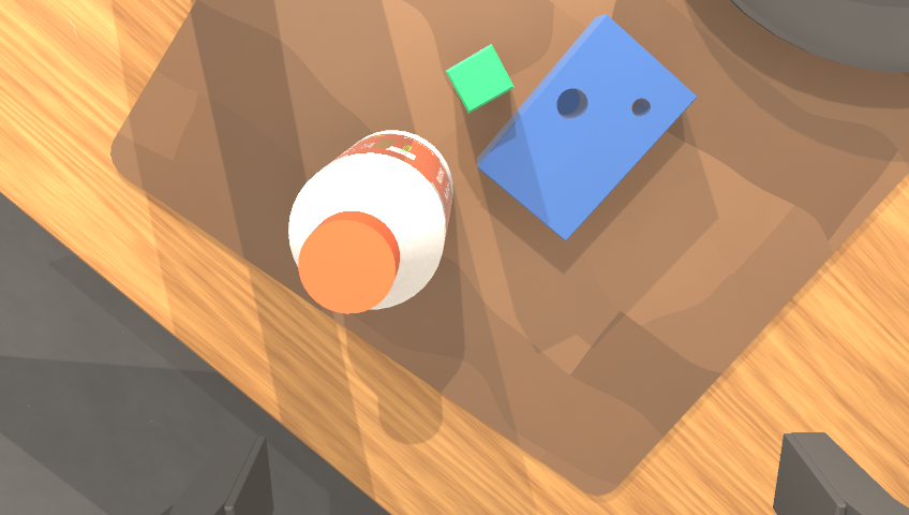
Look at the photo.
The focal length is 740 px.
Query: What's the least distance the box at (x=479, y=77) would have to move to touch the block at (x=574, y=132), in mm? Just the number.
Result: 11
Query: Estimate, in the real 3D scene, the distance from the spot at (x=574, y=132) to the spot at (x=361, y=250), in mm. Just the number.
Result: 128
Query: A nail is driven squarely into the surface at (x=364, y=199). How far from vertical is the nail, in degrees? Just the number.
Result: 60
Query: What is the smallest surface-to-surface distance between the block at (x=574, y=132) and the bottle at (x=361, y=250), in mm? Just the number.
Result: 14
